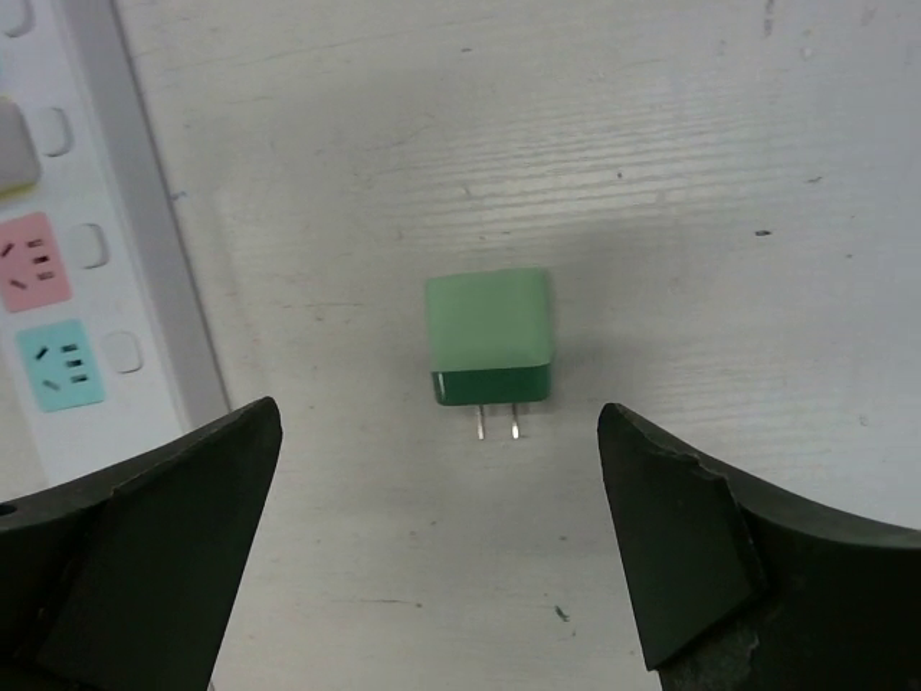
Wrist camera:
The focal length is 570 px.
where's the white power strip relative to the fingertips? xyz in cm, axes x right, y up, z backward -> (-13.2, 2.3, -6.7)
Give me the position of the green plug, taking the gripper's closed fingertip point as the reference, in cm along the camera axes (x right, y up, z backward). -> (1.6, 2.6, -3.7)
